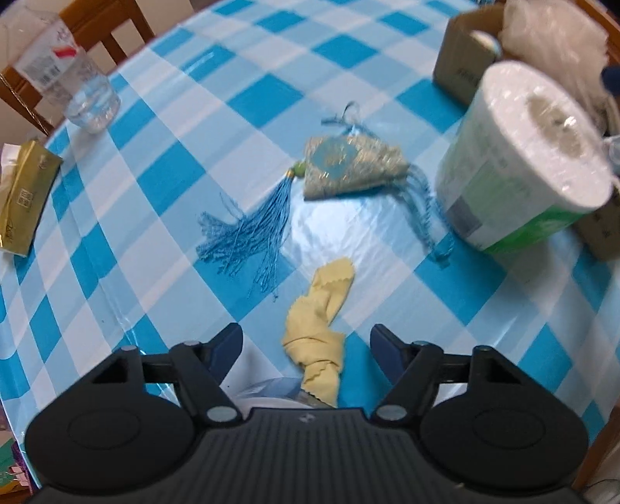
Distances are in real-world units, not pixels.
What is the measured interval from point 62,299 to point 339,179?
28.6 centimetres

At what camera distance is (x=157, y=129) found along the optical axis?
24.5 cm

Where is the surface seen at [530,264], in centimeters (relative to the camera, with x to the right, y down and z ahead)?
(17.9, 0.3, 18.1)

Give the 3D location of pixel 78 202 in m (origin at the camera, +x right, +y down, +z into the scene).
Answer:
(-0.247, -0.063, 0.237)

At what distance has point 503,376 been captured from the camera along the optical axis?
6.9 centimetres

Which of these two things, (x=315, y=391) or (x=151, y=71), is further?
(x=151, y=71)

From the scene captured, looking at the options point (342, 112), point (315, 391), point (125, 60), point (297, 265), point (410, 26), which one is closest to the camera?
point (315, 391)

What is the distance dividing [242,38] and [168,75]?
10.0 centimetres

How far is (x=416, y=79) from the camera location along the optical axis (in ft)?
0.758

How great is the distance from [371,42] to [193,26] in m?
0.262

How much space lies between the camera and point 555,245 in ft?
0.594

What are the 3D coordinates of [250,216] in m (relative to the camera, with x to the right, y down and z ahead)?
(-0.042, -0.033, 0.210)

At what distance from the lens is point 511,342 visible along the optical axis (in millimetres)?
170

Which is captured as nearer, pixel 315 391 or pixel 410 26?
pixel 315 391

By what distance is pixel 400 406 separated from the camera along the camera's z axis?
63 mm

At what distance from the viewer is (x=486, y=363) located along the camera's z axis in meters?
0.077

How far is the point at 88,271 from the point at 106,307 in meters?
0.044

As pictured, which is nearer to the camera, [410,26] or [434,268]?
[434,268]

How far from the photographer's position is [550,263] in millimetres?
179

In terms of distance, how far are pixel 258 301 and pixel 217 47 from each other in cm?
30.6

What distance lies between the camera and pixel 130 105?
26.3 centimetres

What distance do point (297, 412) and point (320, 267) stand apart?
139 mm

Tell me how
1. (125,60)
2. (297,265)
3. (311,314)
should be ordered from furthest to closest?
(125,60) → (297,265) → (311,314)
